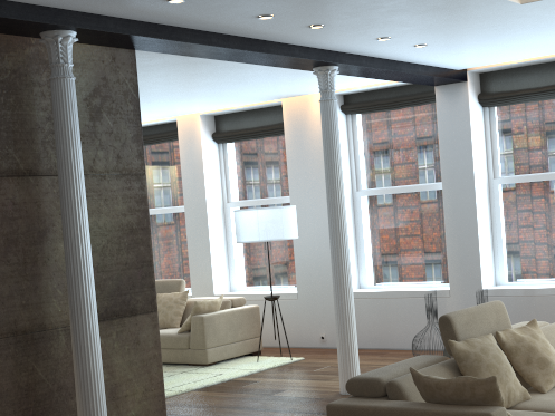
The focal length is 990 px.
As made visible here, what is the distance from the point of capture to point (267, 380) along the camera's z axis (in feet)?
32.1

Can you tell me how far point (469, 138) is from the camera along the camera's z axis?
1048 centimetres

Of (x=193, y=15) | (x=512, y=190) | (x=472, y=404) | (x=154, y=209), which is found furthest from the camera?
(x=154, y=209)

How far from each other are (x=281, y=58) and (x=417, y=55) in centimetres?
161

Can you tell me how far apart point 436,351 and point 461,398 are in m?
5.90

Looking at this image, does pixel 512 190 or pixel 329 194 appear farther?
pixel 512 190

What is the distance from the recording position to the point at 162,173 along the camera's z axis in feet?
45.3

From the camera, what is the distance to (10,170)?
6360 mm

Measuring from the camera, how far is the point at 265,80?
33.1 ft

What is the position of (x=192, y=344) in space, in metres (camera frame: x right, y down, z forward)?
(-0.95, 1.53, 11.08)

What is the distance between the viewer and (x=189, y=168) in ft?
42.6

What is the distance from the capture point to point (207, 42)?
7257 millimetres

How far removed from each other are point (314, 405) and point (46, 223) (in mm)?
2982

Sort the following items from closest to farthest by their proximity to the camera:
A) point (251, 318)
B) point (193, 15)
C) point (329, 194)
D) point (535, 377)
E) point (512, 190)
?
point (535, 377), point (193, 15), point (329, 194), point (512, 190), point (251, 318)

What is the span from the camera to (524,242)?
1049 cm

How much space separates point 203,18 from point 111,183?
1312 millimetres

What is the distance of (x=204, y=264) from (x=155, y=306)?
5.64m

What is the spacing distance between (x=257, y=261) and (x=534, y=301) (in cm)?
398

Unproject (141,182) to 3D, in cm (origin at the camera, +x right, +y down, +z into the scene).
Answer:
(-98, -18, 724)

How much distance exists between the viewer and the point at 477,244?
1047cm

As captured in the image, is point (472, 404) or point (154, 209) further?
point (154, 209)

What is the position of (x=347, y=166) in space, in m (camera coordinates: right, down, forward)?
(0.84, -0.49, 11.79)

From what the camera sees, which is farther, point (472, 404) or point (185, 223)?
point (185, 223)
